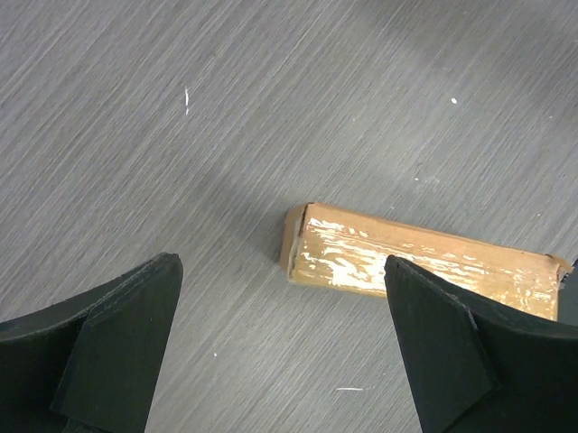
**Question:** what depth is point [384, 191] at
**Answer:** 32.0 centimetres, roughly.

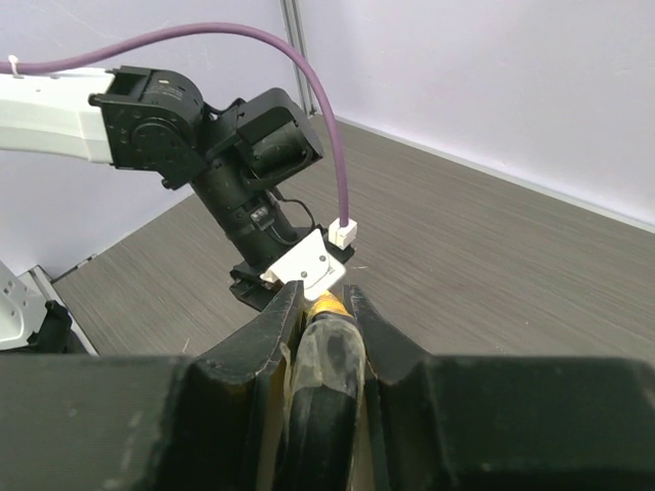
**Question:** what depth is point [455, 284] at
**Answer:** 60.4 centimetres, roughly.

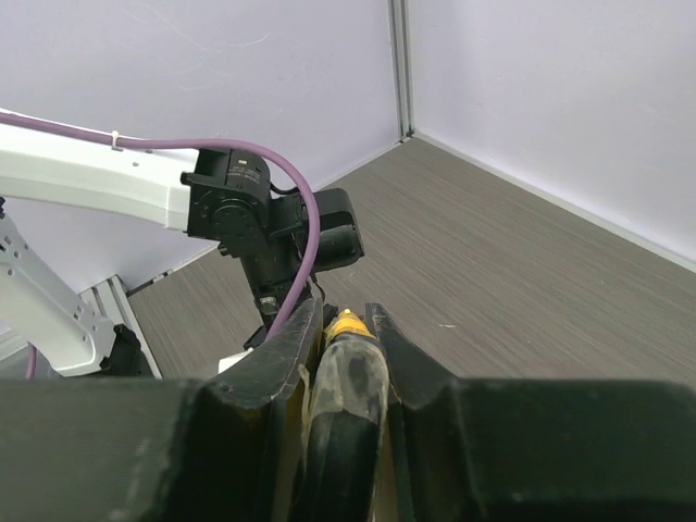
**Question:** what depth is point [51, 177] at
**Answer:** 32.0 centimetres, roughly.

